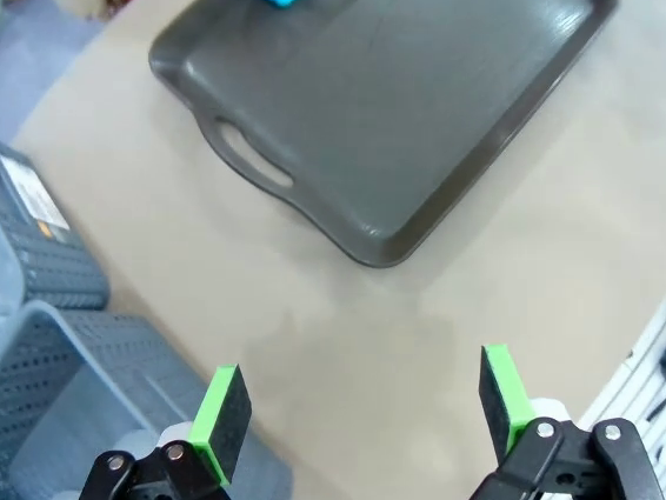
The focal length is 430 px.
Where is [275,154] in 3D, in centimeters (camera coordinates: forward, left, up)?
(33.8, 4.6, 7.7)

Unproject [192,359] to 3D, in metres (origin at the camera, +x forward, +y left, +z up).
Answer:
(0.334, 0.116, -0.091)

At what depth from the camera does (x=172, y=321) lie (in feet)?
1.11

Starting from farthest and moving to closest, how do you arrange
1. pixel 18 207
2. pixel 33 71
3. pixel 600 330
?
pixel 33 71, pixel 600 330, pixel 18 207

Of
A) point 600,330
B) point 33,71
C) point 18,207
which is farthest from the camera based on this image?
point 33,71

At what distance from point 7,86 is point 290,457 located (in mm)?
1943

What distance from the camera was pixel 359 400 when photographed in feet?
1.07

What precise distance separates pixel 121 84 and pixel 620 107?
1.578 feet

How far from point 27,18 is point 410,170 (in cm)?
209.8

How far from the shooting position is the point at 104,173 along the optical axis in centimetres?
35.0

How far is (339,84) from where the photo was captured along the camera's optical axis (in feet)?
1.11

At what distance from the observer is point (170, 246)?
0.34 m

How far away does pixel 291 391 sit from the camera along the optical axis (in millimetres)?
329

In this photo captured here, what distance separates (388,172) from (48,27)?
1898 mm

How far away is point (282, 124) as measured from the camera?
1.114 ft

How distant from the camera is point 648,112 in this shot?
328mm

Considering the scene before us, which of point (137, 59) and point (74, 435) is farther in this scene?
point (137, 59)

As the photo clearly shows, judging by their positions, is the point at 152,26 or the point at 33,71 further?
the point at 33,71

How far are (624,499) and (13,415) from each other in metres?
0.41

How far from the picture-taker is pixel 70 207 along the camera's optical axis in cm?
35.1

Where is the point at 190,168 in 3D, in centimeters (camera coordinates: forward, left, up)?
(34.6, 12.1, 6.9)

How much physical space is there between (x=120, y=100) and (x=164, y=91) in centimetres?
4.7

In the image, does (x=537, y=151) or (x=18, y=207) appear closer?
(x=18, y=207)
